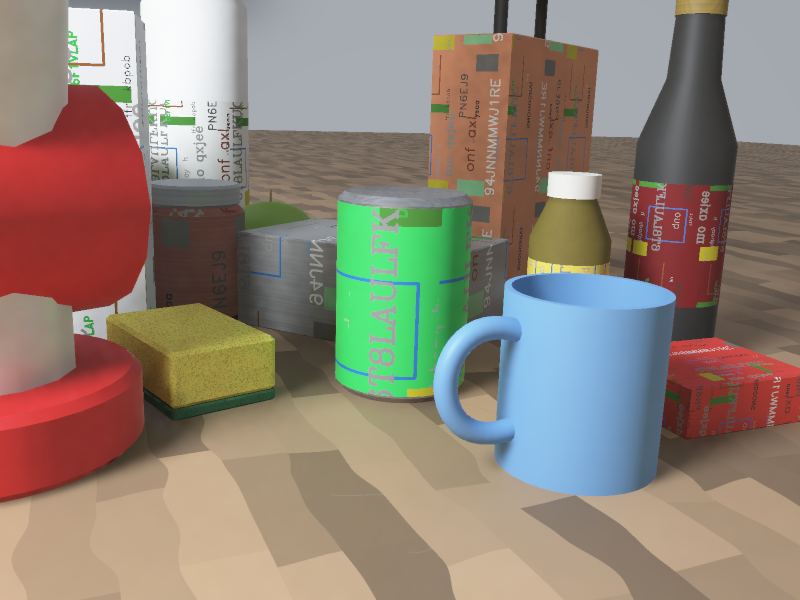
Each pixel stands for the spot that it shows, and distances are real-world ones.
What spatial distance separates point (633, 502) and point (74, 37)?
373 mm

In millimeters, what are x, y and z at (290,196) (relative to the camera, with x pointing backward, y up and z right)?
(-1407, 179, -190)

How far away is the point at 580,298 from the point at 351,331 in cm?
12.3

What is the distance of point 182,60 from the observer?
0.657m

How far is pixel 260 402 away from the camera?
0.431 m

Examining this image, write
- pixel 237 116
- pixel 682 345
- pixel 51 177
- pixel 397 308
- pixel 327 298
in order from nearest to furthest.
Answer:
1. pixel 51 177
2. pixel 397 308
3. pixel 682 345
4. pixel 327 298
5. pixel 237 116

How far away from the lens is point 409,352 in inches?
16.76

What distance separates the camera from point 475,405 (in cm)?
43.6

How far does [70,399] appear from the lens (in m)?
0.329

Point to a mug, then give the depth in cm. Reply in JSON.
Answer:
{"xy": [570, 381], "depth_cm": 32.8}

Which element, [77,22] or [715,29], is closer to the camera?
[77,22]

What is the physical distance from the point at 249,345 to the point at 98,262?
0.099 m

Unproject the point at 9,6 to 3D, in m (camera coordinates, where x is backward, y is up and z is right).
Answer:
(-0.296, 0.107, -0.142)

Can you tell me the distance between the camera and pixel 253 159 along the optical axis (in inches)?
91.12

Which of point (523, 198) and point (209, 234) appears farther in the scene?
point (523, 198)

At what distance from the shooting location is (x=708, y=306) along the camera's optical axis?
50.5 centimetres

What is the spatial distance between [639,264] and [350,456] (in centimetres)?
24.3

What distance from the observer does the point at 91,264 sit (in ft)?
1.120

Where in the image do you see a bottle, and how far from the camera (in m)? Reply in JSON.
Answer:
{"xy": [686, 175], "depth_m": 0.484}
